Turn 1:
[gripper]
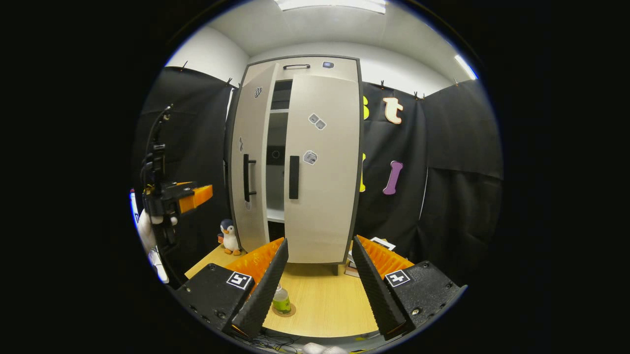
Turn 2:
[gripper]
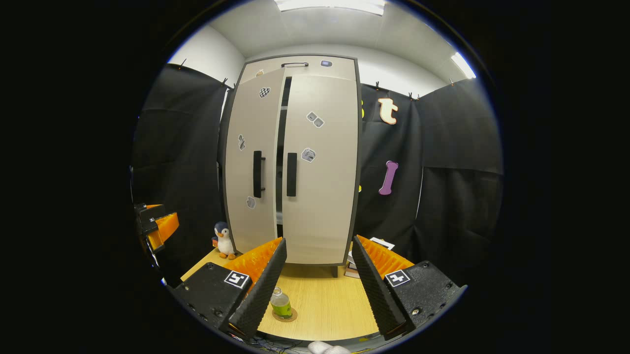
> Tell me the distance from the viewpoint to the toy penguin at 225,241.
around 61.9 cm
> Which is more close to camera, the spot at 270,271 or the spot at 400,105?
the spot at 270,271
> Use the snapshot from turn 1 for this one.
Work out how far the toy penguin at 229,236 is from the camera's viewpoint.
around 66.9 cm
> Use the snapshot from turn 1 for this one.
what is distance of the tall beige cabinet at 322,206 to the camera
around 50.0 cm
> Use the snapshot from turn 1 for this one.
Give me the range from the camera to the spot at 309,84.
around 36.7 cm
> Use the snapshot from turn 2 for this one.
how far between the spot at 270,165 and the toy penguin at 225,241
around 53.6 cm
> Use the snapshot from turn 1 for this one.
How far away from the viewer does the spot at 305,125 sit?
around 40.3 cm
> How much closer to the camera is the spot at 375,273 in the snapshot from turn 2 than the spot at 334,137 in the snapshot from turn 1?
37.2 cm
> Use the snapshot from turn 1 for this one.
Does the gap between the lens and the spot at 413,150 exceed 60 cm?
yes
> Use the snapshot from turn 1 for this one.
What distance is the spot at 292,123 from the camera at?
around 38.3 cm
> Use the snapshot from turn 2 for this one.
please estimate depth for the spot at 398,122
around 88.4 cm
